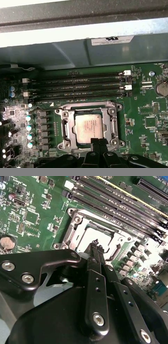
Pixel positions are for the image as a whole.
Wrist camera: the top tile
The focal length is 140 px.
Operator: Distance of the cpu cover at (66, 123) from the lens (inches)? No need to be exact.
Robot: Around 8 in.
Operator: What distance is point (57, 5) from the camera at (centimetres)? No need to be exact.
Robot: Roughly 6 cm.
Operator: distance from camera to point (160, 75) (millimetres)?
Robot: I'd say 203 mm.
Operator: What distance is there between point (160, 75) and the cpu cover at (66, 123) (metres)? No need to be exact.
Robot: Estimated: 0.16 m.
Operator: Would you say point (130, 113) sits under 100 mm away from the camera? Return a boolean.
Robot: false
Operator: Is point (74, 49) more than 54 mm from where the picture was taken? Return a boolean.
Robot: true
